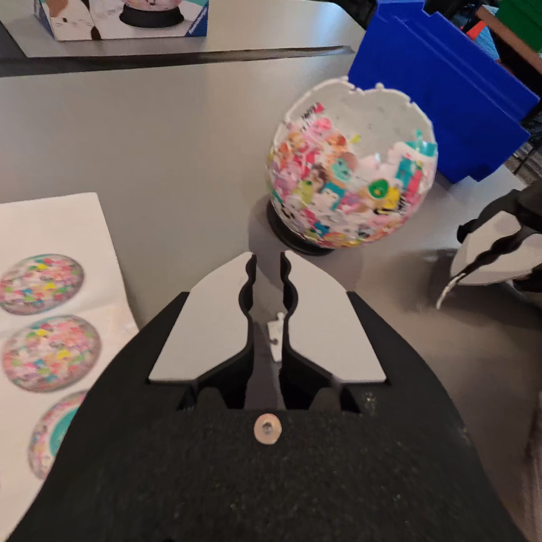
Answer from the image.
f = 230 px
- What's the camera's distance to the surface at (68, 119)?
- 209 mm
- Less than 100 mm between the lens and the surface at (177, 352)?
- yes
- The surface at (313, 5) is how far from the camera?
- 515 mm
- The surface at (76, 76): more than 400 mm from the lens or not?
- no
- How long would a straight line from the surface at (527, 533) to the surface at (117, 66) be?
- 591 mm
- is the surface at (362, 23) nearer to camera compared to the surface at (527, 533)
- no
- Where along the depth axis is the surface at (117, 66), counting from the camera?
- 254 mm
